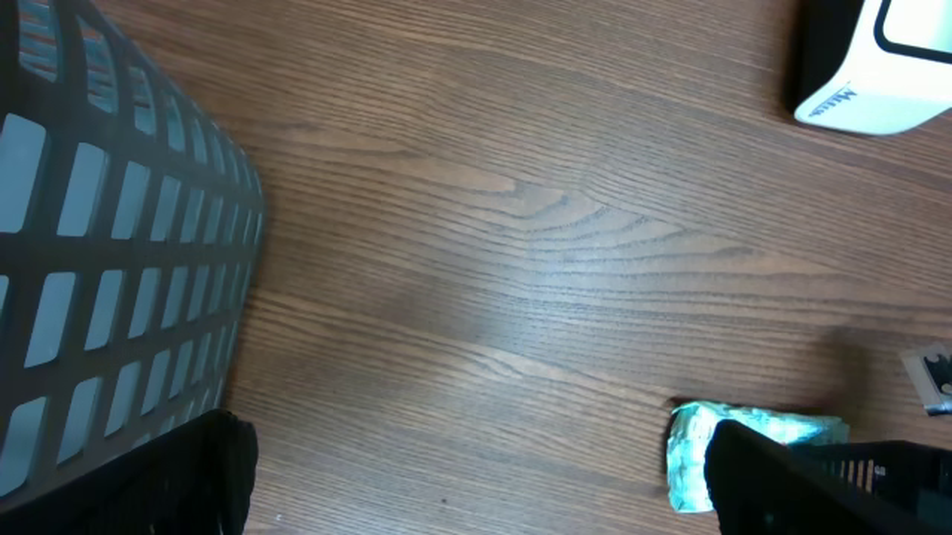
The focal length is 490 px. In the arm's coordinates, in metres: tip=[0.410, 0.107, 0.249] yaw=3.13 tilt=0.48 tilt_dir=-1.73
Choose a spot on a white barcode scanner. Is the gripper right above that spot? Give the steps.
White barcode scanner: pixel (878, 42)
Spot straight below the gripper: (449, 322)
Offset right in the picture ≈ 0.262 m
Offset up in the picture ≈ 0.180 m
Picture right, in the arm's axes = (cos(yaw), sin(yaw)) = (cos(3.13), sin(3.13)) = (-1.000, 0.012)
Picture up, in the arm's axes = (-sin(yaw), cos(yaw)) = (-0.012, -1.000)
Move = offset right * picture right + offset up * picture up = 0.262 * (-1.000, 0.012) + 0.180 * (-0.012, -1.000) = (-0.264, -0.177) m
New position = tip + move = (0.410, 0.107) + (-0.264, -0.177) = (0.146, -0.070) m
Distance to move = sqrt((-0.264)^2 + (-0.177)^2) = 0.318 m
Lined up (within 0.02 m)? 0.318 >= 0.02, so no
